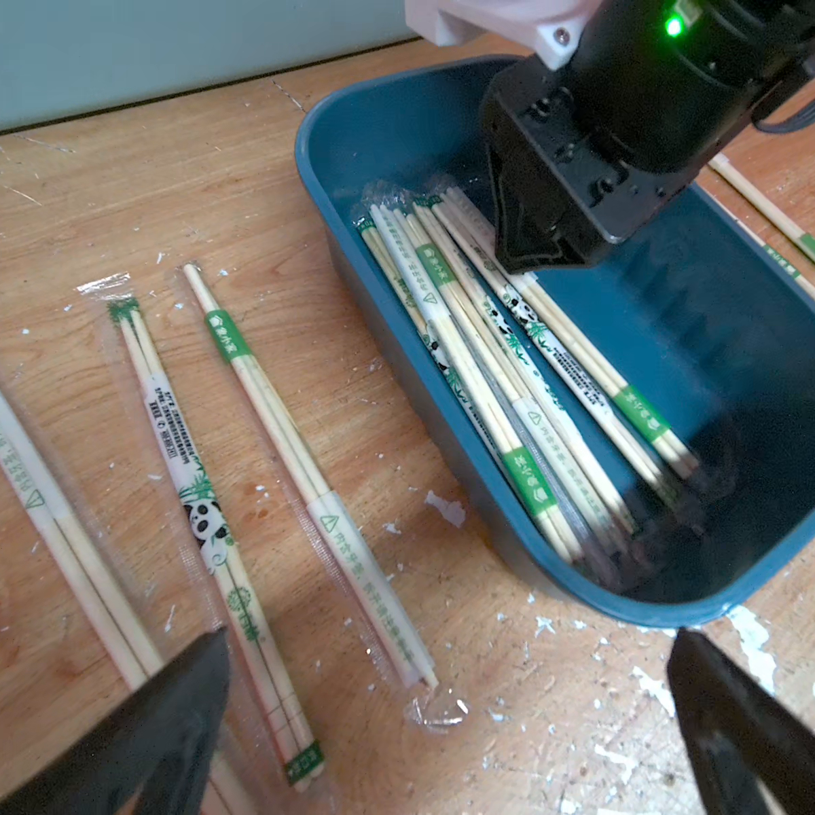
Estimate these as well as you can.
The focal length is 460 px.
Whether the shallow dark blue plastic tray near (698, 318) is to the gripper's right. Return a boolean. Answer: True
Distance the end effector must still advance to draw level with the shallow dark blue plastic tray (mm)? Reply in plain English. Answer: 161 mm or so.
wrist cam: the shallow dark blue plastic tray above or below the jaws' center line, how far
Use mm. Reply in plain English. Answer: A correction of 16 mm up.
